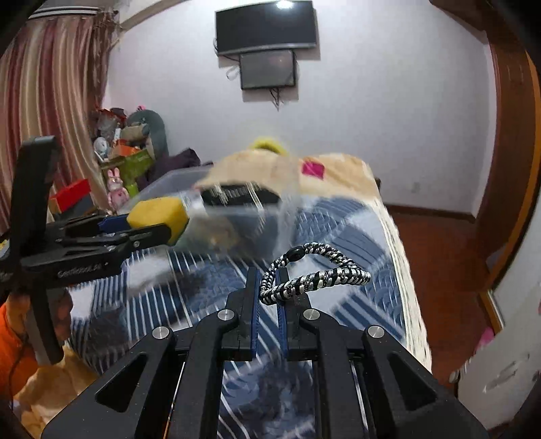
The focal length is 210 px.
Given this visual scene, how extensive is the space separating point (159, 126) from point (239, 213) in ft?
5.848

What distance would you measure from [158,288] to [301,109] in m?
1.508

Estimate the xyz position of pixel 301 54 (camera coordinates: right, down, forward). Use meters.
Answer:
(0.267, -1.217, 1.114)

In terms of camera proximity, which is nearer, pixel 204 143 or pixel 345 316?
pixel 345 316

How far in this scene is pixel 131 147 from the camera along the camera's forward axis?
1.385 meters

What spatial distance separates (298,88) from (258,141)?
1.720 ft

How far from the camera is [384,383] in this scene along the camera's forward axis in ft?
0.122

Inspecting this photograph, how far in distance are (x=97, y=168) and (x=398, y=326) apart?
2082mm

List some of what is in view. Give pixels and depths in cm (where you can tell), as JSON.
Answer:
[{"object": "bin", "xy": [176, 179], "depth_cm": 39.3}, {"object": "black-and-white braided bracelet", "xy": [314, 275]}]

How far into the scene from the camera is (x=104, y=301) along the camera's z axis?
0.213m

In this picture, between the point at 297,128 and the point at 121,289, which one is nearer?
the point at 121,289

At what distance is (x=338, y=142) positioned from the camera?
142.4cm

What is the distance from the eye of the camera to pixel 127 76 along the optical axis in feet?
4.421

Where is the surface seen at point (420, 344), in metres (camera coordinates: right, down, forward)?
(0.140, 0.108, 0.124)

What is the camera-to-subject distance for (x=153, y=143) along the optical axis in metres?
1.518

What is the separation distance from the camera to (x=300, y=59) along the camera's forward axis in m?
1.138

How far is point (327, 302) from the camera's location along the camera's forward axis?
0.183m
